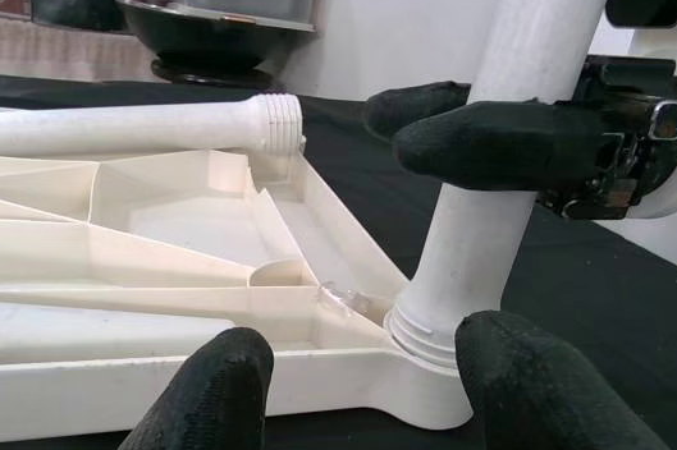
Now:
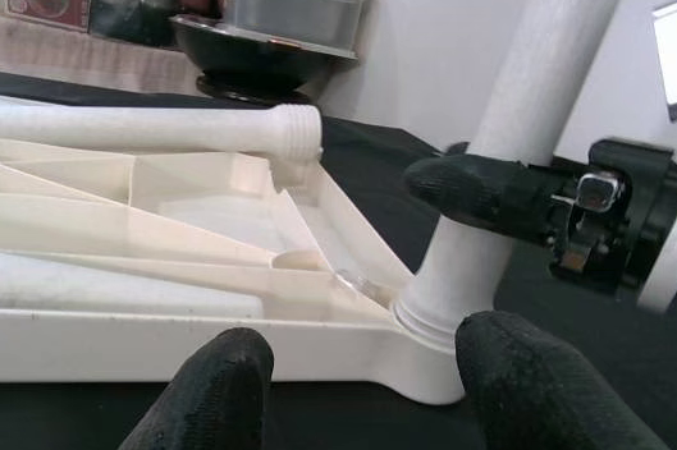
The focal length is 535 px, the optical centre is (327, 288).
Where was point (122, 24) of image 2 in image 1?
[67, 10]
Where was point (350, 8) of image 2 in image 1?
out of view
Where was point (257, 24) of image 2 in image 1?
[209, 1]
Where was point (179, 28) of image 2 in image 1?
[128, 10]
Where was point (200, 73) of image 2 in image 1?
[154, 57]
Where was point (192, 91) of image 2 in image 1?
[149, 77]
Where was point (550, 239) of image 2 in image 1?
moved
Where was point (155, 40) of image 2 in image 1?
[104, 24]
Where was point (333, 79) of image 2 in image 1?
[293, 55]
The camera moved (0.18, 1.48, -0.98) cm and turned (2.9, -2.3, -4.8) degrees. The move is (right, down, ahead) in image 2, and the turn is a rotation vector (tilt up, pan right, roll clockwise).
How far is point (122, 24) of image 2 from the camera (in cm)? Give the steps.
Same point in image 1: (67, 10)
Lens distortion: small
Without the rotation = (67, 10) rotated by (-2.9, 2.3, 4.8) degrees = (121, 29)
Disparity in y = 29 − 24 = 5 px, too small to triangulate
Depth by eye ≈ 114.4 cm
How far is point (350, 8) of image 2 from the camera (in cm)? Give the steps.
Same point in image 1: out of view, so can't triangulate
Depth by eye ≈ 99.5 cm
